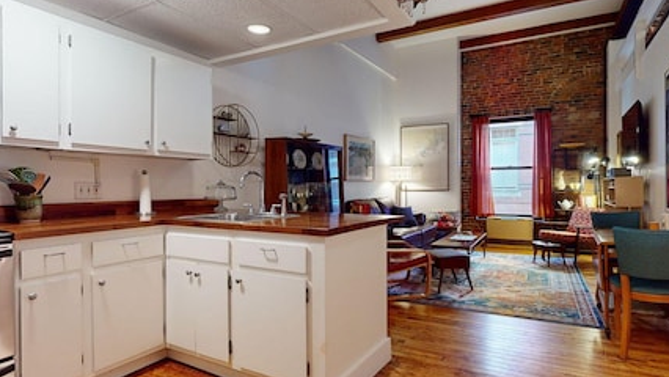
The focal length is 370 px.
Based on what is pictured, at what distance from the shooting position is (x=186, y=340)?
2.40 metres

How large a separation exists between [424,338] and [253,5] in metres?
2.63

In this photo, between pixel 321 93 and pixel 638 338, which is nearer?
pixel 638 338

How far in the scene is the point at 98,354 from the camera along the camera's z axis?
2.16m

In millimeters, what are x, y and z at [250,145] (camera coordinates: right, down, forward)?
(-894, -470, 4067)

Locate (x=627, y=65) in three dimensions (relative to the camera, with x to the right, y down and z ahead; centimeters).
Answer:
(421, -177, 515)

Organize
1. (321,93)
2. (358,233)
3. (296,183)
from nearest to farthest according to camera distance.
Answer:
(358,233)
(296,183)
(321,93)

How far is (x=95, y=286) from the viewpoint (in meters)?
2.14

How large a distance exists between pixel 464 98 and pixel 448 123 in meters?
0.71

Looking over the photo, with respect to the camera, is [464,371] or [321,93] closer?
[464,371]

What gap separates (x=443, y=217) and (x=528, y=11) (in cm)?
362

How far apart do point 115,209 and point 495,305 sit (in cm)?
339

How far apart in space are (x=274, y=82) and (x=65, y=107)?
8.06 feet

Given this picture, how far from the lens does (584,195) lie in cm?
611

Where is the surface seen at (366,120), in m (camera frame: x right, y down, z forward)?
(0.61, -1.26, 6.82)

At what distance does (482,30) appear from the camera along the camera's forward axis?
6850 mm

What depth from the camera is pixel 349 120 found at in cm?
623

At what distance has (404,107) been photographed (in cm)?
764

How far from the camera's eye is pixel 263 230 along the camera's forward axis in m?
2.05

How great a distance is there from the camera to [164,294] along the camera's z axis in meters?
2.49

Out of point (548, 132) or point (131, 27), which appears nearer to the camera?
point (131, 27)

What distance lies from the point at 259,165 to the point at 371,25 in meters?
2.14

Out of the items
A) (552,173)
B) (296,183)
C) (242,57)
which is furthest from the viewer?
(552,173)
